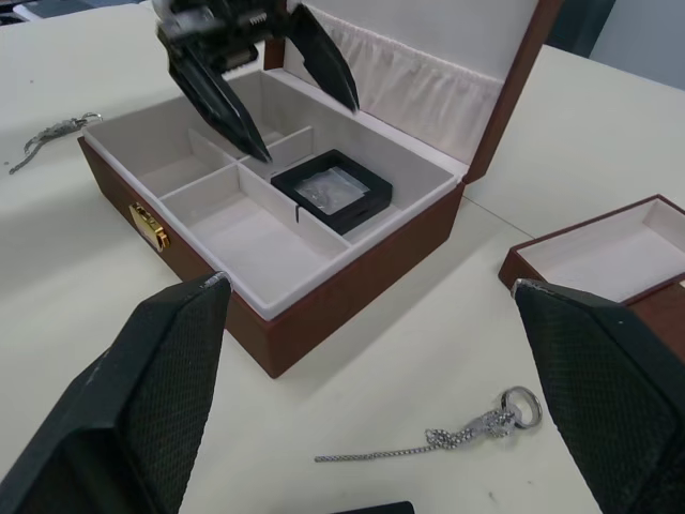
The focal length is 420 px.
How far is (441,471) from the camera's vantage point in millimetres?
204

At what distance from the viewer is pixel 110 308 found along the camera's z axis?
26.0 cm

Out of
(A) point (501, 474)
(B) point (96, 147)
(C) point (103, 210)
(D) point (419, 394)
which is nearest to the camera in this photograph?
(A) point (501, 474)

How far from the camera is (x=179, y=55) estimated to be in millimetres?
237

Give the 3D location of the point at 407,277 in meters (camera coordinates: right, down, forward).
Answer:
(0.046, 0.016, 0.288)

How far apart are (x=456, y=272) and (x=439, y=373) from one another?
82 mm

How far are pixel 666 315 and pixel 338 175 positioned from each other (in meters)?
0.236

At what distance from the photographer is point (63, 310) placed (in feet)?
0.845

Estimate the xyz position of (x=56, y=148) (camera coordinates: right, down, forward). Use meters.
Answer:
(-0.259, -0.098, 0.377)

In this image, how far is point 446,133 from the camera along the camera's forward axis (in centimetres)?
29.6

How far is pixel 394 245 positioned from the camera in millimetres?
250

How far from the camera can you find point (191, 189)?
299 millimetres

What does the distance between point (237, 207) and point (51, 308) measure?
0.448ft

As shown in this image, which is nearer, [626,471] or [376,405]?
[626,471]

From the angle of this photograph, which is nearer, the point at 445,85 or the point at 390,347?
the point at 390,347

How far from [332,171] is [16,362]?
24.0 cm

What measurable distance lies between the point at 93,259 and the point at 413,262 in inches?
8.71

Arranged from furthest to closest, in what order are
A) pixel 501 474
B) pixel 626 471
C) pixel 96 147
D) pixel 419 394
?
pixel 96 147, pixel 419 394, pixel 501 474, pixel 626 471

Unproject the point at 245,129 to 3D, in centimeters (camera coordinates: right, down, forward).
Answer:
(-5.3, -7.1, 23.3)

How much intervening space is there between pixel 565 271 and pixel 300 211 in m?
0.190

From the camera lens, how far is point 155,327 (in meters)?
0.068

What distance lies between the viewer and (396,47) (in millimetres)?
300
